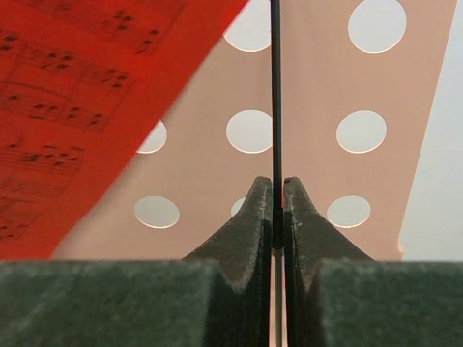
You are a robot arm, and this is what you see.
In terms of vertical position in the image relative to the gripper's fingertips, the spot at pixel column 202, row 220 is further down.
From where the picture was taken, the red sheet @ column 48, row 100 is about 147 millimeters away.
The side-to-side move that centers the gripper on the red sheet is 81 millimeters to the left.
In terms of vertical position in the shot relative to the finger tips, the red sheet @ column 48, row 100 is further up.
